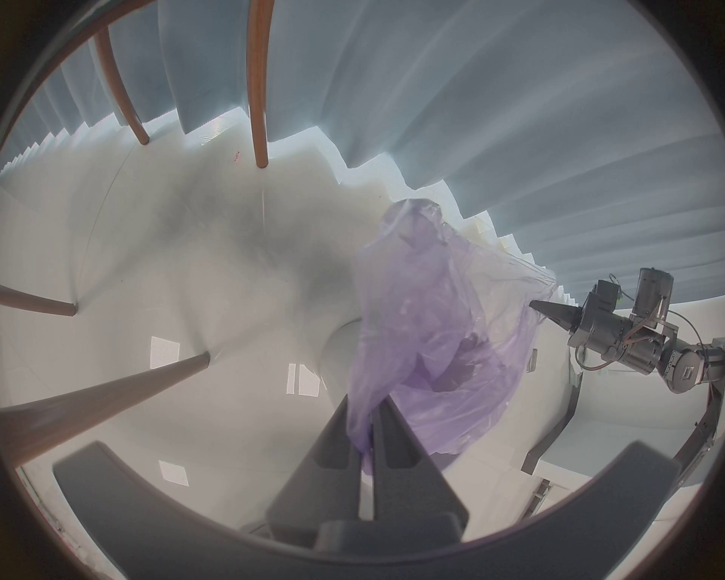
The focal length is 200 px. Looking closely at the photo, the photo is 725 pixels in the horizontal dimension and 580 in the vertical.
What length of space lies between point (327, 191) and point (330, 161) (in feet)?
0.30

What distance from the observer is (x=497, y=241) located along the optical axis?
68.8 cm

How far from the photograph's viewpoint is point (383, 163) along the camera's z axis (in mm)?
497

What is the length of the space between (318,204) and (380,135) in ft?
0.67

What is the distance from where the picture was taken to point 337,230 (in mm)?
427

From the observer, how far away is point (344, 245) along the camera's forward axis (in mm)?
431

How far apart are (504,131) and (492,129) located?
0.14m

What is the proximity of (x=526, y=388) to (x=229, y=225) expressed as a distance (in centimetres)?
131.2

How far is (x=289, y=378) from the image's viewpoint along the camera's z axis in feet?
1.17

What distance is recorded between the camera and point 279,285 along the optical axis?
1.208ft

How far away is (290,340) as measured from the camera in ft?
1.20

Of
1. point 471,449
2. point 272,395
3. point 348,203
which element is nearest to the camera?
point 272,395

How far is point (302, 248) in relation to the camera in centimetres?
39.3

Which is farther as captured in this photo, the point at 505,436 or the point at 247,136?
the point at 505,436

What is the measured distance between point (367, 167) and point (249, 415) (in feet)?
2.12

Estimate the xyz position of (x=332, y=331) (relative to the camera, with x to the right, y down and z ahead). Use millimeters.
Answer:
(-61, 86, 401)

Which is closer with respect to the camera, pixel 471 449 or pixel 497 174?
pixel 497 174

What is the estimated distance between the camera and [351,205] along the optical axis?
1.463 feet

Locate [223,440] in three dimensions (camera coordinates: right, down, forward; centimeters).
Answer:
(-28.1, 30.3, 28.2)

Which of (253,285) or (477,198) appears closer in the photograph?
(253,285)

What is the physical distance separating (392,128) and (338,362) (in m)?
0.51

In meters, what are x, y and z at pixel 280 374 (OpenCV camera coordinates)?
(-0.160, 0.164, 0.350)

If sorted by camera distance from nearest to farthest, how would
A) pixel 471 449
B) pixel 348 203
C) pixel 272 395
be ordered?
pixel 272 395, pixel 348 203, pixel 471 449
